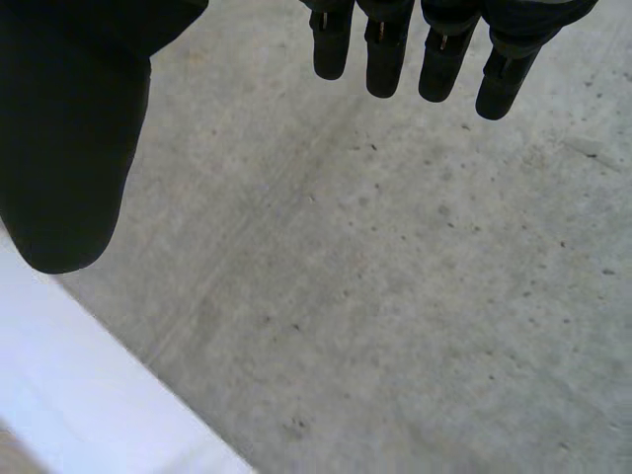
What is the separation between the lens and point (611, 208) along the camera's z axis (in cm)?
45.2

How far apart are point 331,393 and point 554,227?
332 millimetres

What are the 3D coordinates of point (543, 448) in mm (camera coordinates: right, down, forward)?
(249, 232, 415)

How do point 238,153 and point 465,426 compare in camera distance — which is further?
point 238,153

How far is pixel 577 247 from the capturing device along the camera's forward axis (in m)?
0.450

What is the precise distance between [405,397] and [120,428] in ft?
1.200

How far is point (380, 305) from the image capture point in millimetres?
477

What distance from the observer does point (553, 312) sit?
0.440 meters

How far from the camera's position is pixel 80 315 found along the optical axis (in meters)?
0.547

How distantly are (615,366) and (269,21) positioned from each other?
2.121 ft

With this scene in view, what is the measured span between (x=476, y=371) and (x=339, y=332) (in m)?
0.163

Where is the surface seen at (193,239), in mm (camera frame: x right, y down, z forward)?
(-168, 8, 548)

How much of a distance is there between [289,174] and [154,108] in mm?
256

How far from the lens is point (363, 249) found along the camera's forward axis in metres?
0.496

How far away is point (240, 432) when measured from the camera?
1.572 ft

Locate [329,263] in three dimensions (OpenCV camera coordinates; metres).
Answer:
(0.022, 0.038, 0.500)

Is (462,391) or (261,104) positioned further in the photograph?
(261,104)

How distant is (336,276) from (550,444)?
29.7 centimetres

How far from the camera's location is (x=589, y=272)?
44.3 centimetres

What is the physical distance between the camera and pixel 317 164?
21.07 inches
